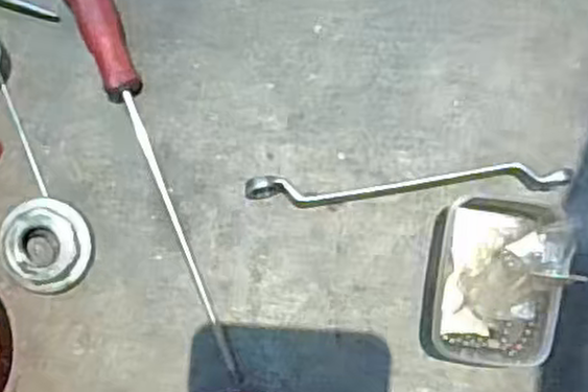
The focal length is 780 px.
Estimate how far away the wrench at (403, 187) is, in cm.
47.6
